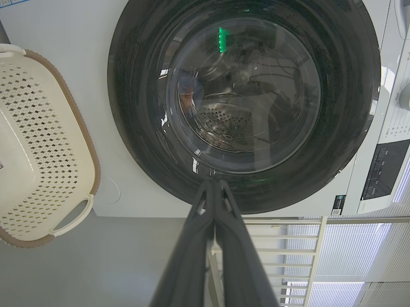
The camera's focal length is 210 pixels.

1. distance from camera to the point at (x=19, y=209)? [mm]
405 mm
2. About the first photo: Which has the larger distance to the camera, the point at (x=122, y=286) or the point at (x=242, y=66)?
the point at (x=122, y=286)
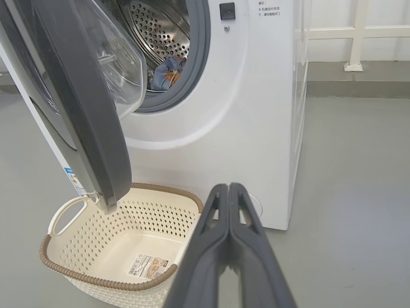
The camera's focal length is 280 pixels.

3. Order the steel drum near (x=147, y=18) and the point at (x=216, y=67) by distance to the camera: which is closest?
the point at (x=216, y=67)
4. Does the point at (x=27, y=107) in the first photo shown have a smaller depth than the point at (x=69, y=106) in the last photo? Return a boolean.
false
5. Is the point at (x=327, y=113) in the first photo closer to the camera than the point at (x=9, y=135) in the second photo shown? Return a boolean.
true
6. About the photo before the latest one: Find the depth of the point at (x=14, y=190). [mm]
422 mm
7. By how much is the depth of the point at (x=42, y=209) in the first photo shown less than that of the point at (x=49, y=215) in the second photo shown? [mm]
370 mm
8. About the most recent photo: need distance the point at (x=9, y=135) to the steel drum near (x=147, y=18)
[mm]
929 mm
